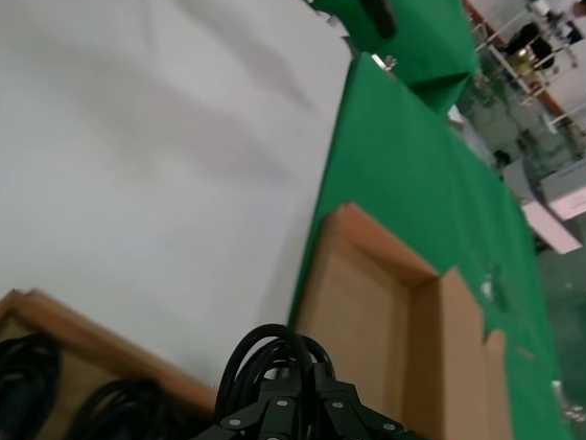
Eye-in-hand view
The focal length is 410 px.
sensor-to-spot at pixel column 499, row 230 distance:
90.3 cm
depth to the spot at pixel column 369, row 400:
45.0 cm
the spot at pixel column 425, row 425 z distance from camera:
44.1 cm
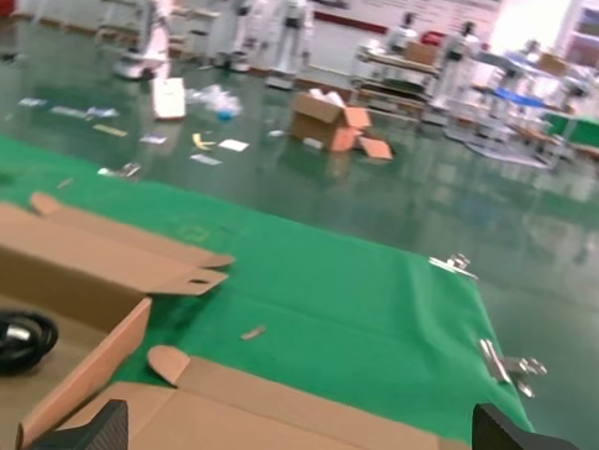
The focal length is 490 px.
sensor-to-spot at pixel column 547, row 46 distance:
585.5 cm
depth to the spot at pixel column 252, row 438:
39.9 cm
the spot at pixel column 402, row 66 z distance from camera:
593.4 cm
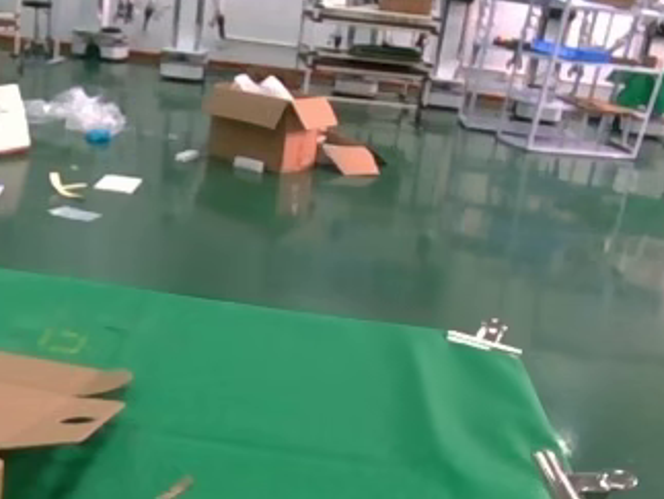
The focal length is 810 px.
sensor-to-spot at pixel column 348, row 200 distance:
411.2 cm
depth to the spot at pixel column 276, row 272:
308.6 cm
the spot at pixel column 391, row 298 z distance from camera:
301.1 cm
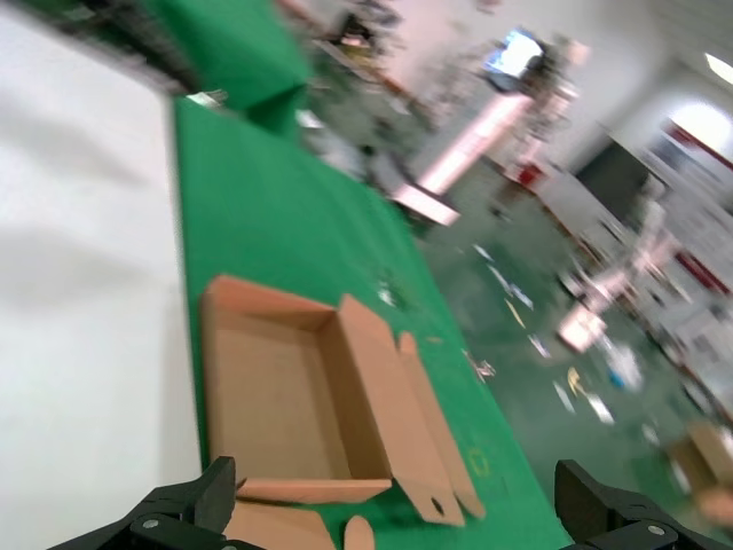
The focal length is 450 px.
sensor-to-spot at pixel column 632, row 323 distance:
603.9 cm
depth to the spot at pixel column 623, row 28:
586.6 cm
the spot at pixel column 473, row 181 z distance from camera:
628.2 cm
